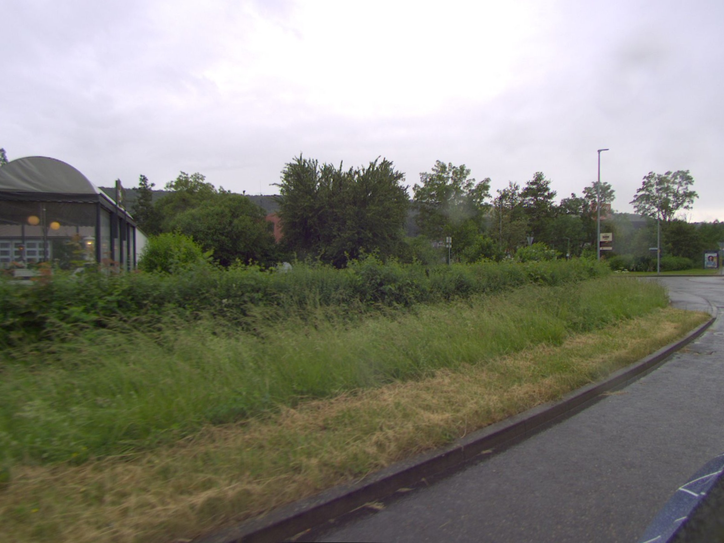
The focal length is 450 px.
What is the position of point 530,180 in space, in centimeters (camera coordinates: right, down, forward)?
(2855, -1483, 7829)

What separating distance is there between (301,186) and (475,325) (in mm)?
18926

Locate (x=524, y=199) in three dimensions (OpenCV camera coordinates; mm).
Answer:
(24459, -10488, 69655)

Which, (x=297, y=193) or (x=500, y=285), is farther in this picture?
(x=297, y=193)

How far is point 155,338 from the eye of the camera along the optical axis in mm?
5383

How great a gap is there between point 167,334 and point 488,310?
16.8 ft

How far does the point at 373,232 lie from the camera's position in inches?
949

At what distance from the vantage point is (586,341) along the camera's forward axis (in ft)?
26.6

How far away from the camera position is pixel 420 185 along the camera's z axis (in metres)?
64.6

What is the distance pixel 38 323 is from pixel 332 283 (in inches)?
163

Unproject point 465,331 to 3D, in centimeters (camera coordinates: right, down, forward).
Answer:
(160, 89, 714)

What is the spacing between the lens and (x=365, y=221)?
25.3 meters

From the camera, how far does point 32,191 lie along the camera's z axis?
12.4 m

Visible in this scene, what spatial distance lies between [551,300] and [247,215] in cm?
1724

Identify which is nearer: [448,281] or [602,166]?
[448,281]

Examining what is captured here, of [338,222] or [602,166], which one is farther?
[602,166]

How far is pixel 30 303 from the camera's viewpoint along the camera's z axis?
464 cm

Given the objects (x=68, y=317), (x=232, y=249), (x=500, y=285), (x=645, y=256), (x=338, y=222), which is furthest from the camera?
(x=645, y=256)

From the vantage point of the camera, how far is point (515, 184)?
70094 millimetres

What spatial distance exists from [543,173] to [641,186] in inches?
783

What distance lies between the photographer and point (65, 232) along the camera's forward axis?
43.3 ft

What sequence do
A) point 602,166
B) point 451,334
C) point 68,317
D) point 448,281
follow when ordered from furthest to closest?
point 602,166 → point 448,281 → point 451,334 → point 68,317

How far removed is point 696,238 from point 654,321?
70.3 metres
